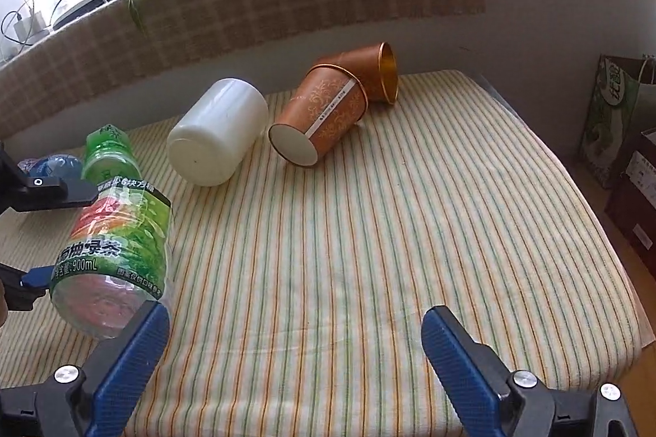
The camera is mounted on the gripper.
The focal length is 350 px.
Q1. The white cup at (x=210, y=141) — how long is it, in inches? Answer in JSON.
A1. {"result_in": 4.5}

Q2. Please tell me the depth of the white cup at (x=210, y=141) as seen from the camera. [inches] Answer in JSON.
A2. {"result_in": 11.2}

